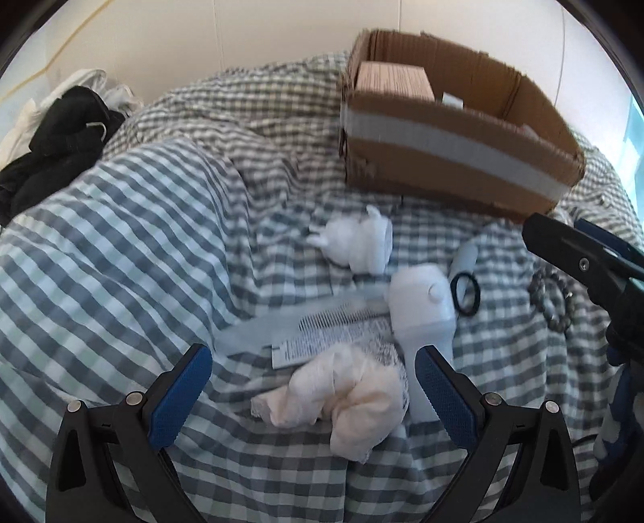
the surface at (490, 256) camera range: 21 centimetres
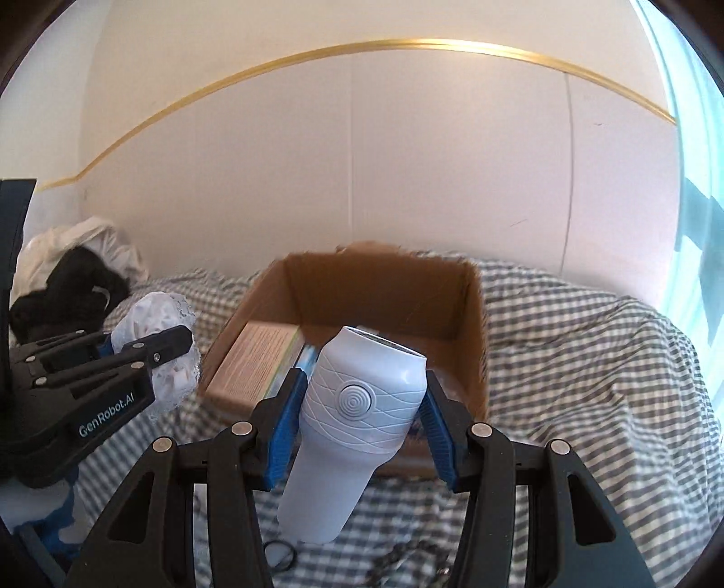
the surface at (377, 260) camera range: 35 centimetres
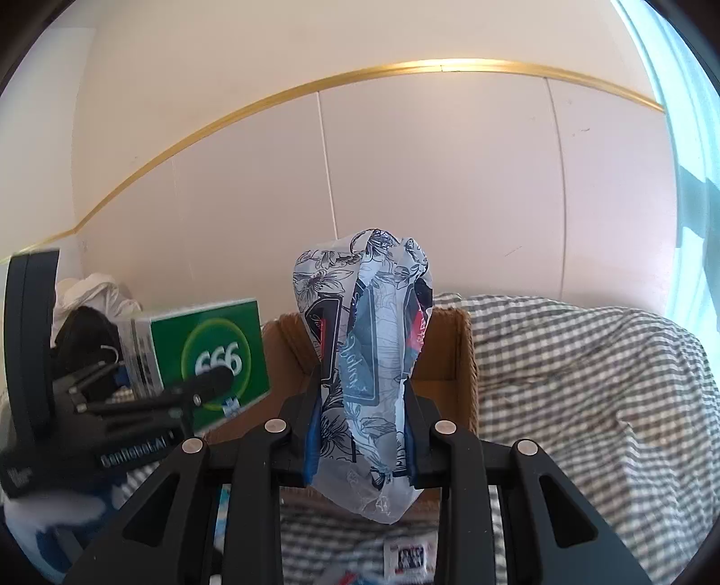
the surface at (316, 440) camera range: 8 centimetres
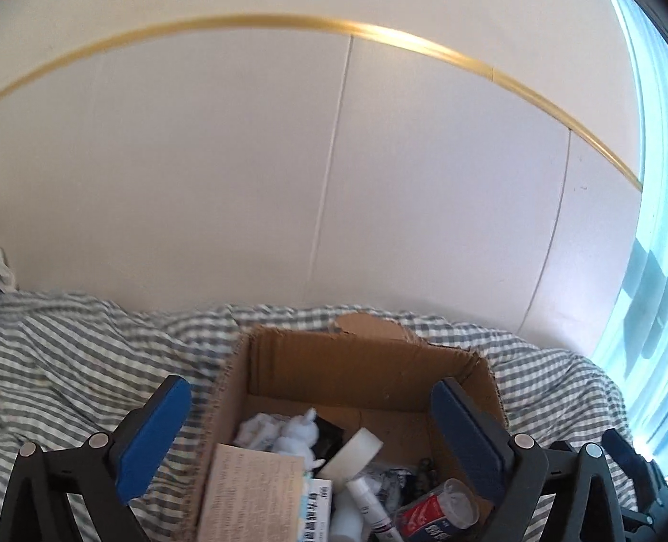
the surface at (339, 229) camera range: 39 centimetres
